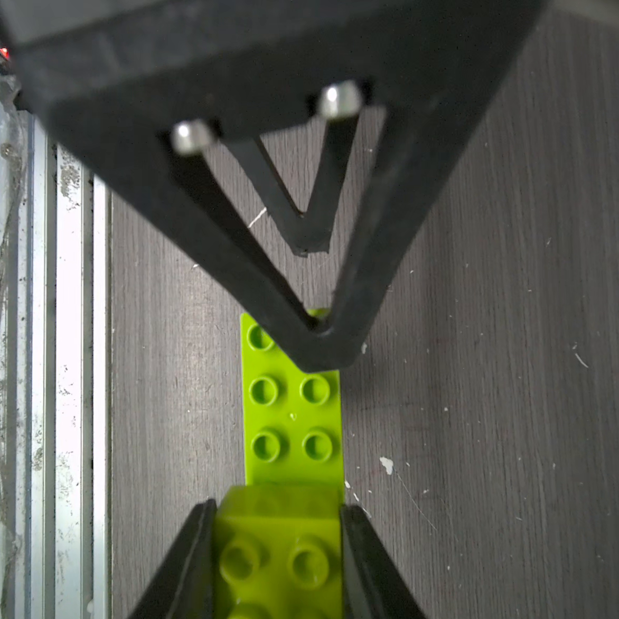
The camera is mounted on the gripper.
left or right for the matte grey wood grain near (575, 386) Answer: In the photo, the matte grey wood grain near (575, 386) is found to the right of the gripper.
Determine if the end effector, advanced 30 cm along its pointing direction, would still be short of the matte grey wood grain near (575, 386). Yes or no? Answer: No
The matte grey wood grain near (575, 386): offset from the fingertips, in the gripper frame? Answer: The fingertips will meet the matte grey wood grain near (575, 386) after a gripper-frame move of 17.3 cm to the right, 4.1 cm down and 11.4 cm forward.
